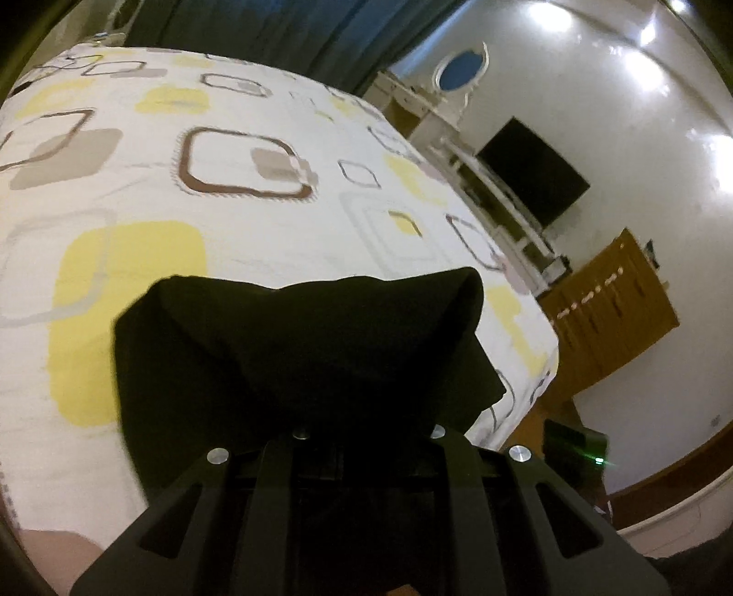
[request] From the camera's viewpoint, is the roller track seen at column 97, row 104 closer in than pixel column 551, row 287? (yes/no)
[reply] No roller track in this image.
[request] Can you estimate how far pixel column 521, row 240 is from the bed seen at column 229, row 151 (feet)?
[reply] 5.9 feet.
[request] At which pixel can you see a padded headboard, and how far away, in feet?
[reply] Not in frame.
